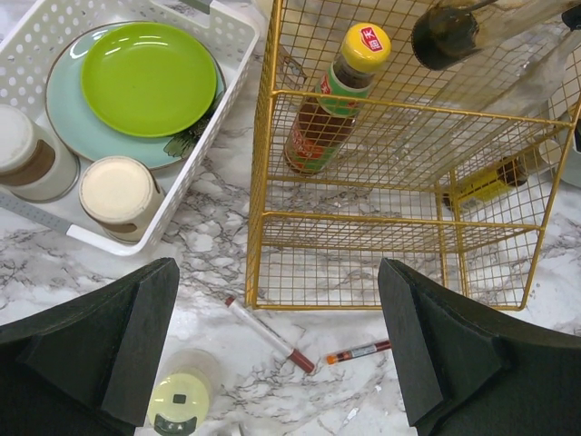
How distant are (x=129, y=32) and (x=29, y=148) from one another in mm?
199

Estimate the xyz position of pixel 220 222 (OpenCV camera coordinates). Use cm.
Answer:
(-8.7, 0.1, 42.2)

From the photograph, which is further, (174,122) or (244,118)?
(244,118)

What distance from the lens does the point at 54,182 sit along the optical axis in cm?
36.7

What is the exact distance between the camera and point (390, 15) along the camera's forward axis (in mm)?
272

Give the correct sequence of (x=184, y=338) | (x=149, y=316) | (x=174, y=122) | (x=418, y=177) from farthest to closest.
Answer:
(x=418, y=177)
(x=174, y=122)
(x=184, y=338)
(x=149, y=316)

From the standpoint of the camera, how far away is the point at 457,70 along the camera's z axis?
33.1cm

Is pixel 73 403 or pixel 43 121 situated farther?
pixel 43 121

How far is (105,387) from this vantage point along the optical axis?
3.58 inches

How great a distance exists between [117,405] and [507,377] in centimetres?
9.6

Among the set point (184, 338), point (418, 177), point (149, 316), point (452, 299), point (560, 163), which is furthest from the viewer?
point (418, 177)

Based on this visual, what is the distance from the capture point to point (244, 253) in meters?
0.42

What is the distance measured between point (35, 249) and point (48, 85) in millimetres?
184

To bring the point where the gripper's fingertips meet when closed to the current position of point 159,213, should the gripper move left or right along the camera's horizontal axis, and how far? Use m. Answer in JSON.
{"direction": "left", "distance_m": 0.117}

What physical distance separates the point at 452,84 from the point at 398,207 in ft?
0.55

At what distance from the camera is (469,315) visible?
0.08 m

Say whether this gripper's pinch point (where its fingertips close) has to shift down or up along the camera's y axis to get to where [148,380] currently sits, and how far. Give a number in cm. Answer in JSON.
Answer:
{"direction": "down", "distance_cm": 3.4}

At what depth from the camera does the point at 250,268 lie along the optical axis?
355 millimetres

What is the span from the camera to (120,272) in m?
0.39

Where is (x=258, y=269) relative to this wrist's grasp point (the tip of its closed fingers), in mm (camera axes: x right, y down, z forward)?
(-21, 18, 132)

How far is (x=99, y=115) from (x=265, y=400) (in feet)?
1.19

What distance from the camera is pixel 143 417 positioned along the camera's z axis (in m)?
0.12

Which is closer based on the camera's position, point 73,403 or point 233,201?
point 73,403

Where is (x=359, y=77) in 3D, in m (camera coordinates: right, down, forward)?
(0.047, -0.104, 0.256)

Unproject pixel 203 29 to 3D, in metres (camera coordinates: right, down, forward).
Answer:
(-0.109, -0.233, 0.427)

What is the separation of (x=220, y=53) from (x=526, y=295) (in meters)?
0.44

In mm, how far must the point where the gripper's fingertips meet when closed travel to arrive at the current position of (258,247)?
130
